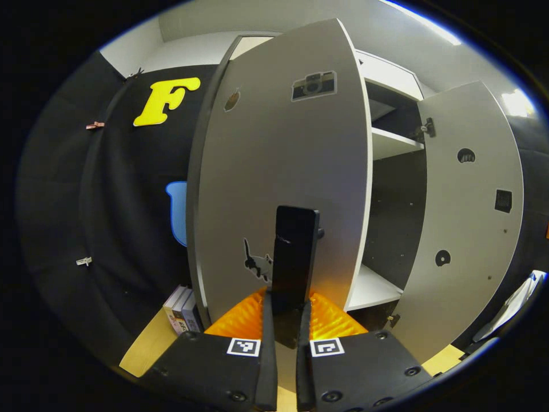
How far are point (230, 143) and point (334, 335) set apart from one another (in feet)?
0.706

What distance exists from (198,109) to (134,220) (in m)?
0.570

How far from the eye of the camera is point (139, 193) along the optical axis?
581mm

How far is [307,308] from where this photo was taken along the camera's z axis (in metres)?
0.100

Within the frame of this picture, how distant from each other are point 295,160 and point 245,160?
0.059 meters

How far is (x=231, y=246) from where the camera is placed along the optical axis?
197mm

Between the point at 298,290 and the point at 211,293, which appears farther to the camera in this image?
the point at 211,293

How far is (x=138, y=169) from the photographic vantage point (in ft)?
1.872

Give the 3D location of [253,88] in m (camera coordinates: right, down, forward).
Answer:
(-0.027, -0.153, 0.170)

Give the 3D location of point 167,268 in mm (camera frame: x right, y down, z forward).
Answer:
(-448, 291, 628)

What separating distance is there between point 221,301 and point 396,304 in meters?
0.443

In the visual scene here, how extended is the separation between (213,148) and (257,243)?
0.145 m

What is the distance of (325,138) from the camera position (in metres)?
0.130

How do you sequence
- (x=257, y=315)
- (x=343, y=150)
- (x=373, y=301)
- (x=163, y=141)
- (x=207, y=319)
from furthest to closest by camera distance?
1. (x=163, y=141)
2. (x=373, y=301)
3. (x=207, y=319)
4. (x=343, y=150)
5. (x=257, y=315)

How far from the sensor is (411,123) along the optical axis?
0.344 m

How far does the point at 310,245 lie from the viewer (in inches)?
4.06

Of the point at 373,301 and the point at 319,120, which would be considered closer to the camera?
the point at 319,120

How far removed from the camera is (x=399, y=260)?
0.397 m

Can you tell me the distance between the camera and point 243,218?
0.182 m

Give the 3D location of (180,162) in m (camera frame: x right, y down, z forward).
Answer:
(-0.353, -0.185, 0.608)

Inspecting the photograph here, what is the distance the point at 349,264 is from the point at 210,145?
21.9cm

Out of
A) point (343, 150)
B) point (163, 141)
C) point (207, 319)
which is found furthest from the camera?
point (163, 141)

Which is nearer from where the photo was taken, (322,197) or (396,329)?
(322,197)
